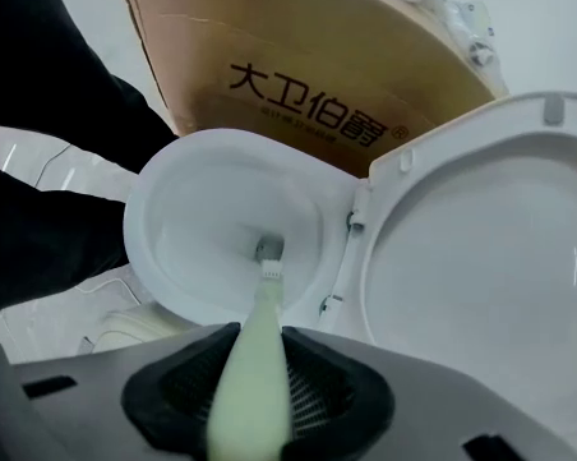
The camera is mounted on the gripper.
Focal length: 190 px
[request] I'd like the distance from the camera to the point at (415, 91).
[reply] 0.260m.
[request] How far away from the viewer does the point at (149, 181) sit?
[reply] 0.281m.
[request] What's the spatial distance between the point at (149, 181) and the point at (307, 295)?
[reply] 0.340m.
